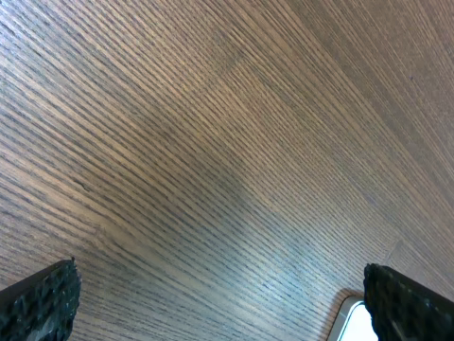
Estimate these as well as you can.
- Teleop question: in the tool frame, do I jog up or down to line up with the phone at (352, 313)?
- The gripper should go down.
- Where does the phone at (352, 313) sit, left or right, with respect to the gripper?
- Right, I think.
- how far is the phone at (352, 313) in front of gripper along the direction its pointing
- Roughly 5.9 cm.
